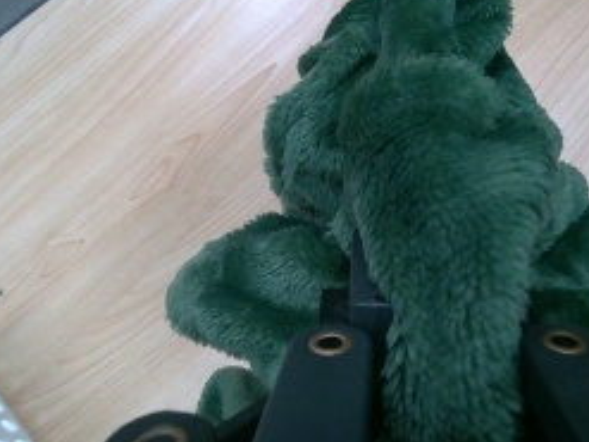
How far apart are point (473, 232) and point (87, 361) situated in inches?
11.14

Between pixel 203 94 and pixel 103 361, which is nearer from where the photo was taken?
pixel 103 361

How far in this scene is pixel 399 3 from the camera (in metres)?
0.126

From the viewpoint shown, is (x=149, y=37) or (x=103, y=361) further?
(x=149, y=37)

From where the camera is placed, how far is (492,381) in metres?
0.068

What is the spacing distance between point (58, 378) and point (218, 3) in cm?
27.6

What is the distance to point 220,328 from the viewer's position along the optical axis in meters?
0.108

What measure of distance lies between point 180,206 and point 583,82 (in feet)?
0.883

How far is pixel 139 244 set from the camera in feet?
1.084

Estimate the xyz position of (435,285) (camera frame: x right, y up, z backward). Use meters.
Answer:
(0.021, -0.010, -0.077)

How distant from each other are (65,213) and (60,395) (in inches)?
4.43

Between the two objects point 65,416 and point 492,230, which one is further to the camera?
point 65,416

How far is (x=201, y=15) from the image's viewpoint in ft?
1.295

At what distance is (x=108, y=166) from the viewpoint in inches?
14.09

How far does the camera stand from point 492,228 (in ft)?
0.256

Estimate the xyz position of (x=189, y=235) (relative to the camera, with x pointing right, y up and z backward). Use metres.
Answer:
(-0.062, -0.009, -0.326)

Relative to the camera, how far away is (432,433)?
6.9cm
